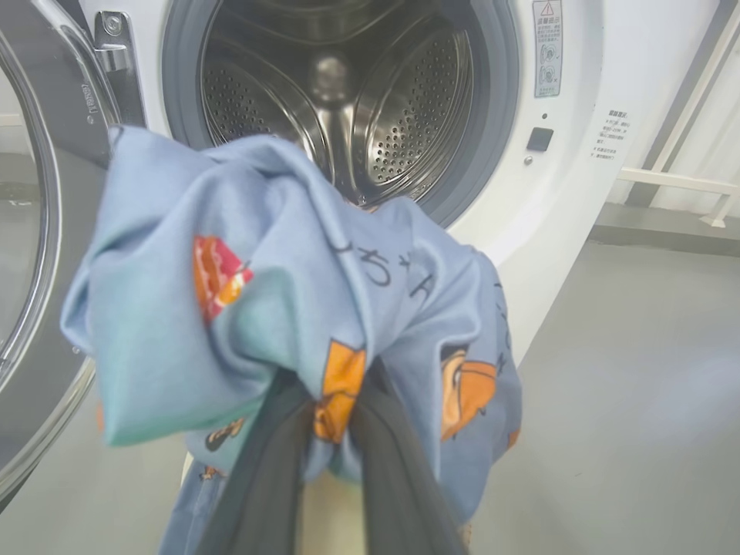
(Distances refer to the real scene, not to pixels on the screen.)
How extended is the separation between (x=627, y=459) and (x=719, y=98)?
4.340ft

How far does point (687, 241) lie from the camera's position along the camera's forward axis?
1.402 meters

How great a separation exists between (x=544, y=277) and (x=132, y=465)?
0.589 meters

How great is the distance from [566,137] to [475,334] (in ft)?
1.179

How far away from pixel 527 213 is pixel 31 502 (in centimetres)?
68.9

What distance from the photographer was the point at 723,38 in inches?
45.96

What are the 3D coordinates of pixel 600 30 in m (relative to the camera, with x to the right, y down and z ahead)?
(0.196, -0.211, 0.326)

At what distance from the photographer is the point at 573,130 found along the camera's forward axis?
380 mm

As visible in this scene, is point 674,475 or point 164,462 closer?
point 164,462

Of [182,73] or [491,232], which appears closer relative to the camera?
[182,73]

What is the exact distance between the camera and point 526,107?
36.8cm

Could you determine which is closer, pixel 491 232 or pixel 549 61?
pixel 549 61

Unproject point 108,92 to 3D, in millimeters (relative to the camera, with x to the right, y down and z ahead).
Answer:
(-205, -145, 277)

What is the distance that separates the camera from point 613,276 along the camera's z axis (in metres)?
1.172

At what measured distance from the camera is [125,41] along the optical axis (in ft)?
0.927

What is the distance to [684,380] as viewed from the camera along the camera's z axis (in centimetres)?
82.3

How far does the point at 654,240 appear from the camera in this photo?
138.5 centimetres
